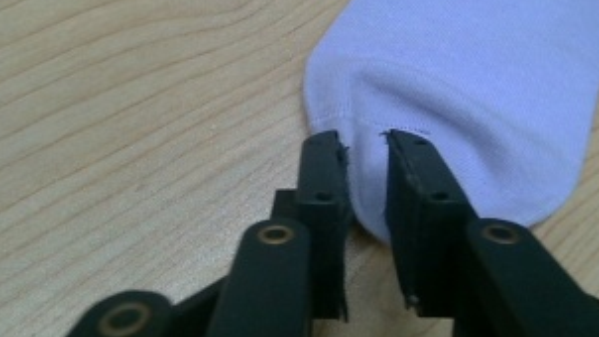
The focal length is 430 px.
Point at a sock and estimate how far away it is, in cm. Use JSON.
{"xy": [461, 54], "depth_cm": 13.3}
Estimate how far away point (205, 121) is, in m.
0.117
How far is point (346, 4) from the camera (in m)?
0.140
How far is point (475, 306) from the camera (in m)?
0.067
